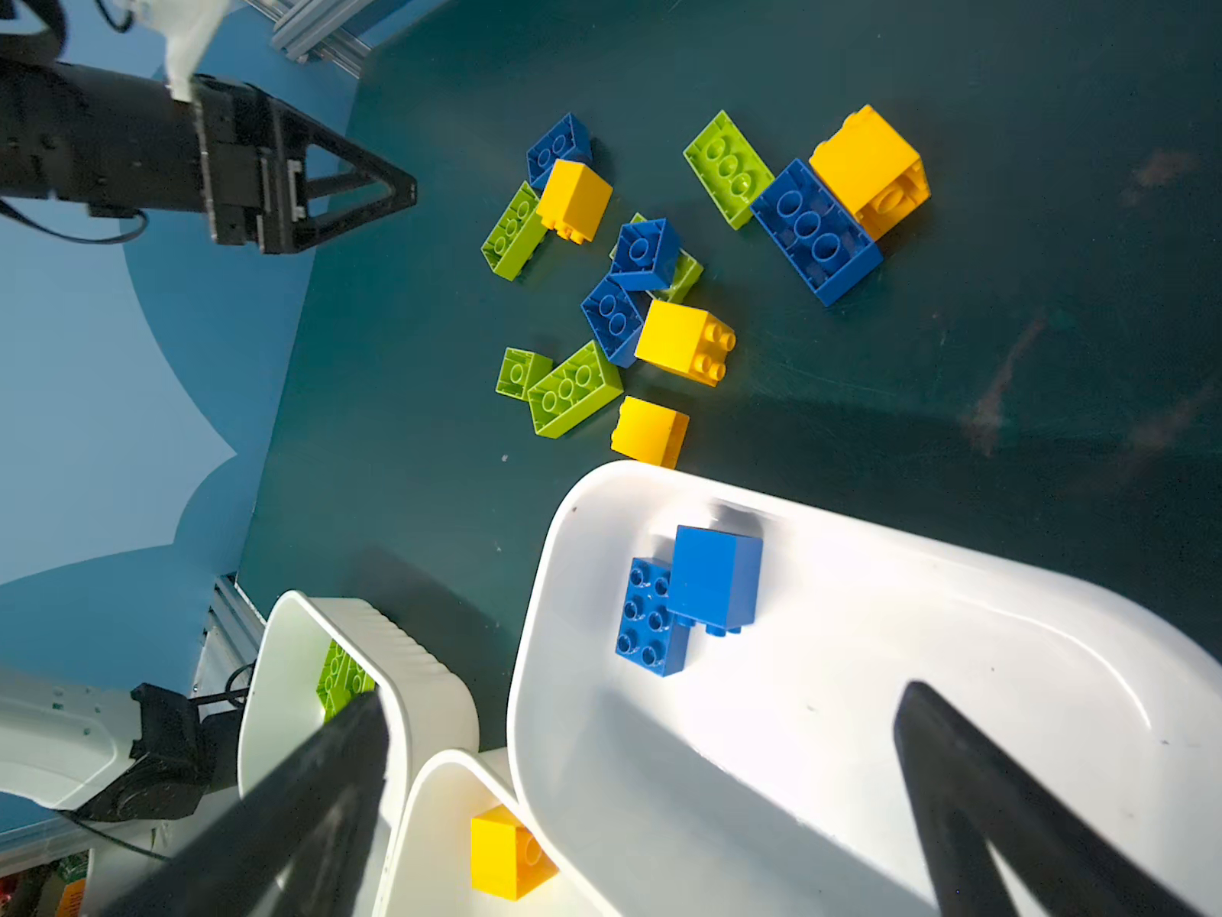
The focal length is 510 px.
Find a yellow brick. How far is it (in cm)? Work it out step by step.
Position in the image: (868, 163)
Edges: (838, 131), (909, 212)
Span in pixels = sqrt((909 - 838)^2 + (212 - 131)^2) = 108 px
Physical span ≈ 4.8 cm
Depth = focal length * physical span / span in pixels = 510 * 4.8 / 108 = 22.7 cm
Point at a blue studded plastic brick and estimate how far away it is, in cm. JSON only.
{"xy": [822, 240], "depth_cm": 24.3}
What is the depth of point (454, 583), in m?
0.40
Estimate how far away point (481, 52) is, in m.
0.52
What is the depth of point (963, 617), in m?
0.20
